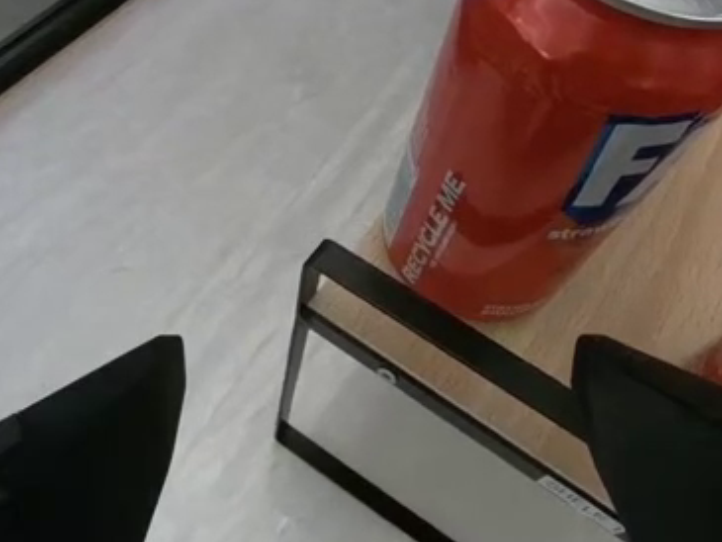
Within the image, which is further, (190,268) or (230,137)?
(230,137)

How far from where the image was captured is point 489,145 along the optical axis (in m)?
0.148

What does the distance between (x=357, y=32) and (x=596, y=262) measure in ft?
1.068

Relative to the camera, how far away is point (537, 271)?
0.183m

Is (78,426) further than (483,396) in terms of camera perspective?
No

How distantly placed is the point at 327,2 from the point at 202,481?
0.377 metres

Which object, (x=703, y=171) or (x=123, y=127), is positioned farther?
(x=123, y=127)

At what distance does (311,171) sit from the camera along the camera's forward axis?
1.383 feet

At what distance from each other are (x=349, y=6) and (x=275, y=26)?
0.216ft

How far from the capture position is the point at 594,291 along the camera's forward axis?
0.236m

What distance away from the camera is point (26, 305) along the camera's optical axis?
13.56 inches

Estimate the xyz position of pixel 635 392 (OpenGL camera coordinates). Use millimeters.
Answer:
(37, -16, -89)

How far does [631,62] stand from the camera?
12.2 centimetres

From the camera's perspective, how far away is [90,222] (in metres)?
0.376

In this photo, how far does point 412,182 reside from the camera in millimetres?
185

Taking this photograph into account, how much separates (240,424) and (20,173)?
213 mm

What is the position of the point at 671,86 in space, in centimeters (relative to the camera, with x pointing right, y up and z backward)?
(5.9, 3.5, -12.5)

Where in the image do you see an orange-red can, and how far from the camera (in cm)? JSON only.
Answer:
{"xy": [576, 95], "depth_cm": 12.8}
